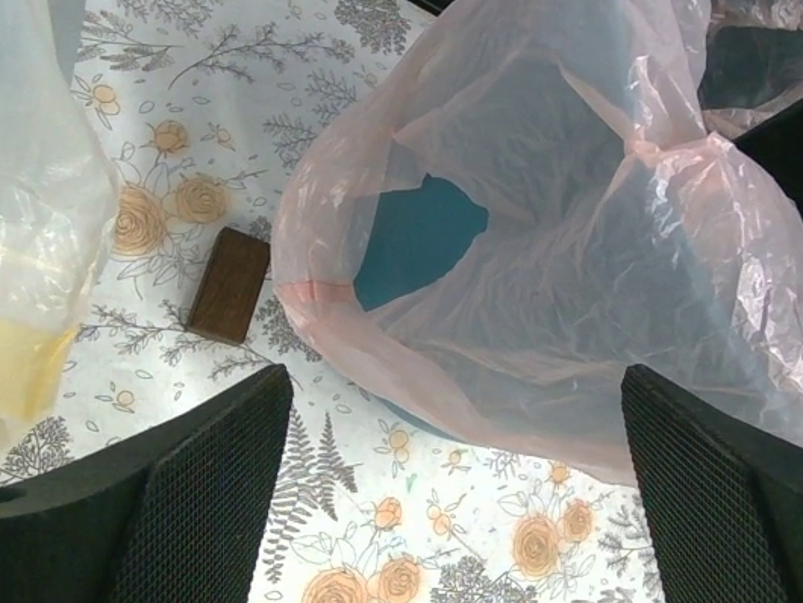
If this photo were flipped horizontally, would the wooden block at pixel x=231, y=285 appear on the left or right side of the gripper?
right
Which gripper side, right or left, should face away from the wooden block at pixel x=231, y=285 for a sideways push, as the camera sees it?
right
